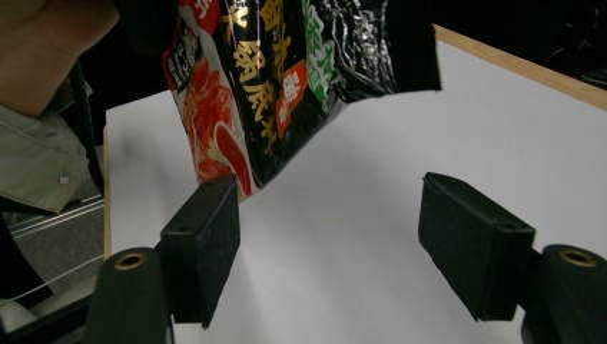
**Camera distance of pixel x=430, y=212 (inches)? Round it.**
approx. 4 inches

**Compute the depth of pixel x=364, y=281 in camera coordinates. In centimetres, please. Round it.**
approx. 23 centimetres

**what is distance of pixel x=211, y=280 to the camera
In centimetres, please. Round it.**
approx. 8 centimetres

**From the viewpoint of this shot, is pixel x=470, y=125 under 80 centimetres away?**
yes

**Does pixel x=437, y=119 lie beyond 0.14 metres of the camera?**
yes

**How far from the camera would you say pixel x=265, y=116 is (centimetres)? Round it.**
approx. 15 centimetres

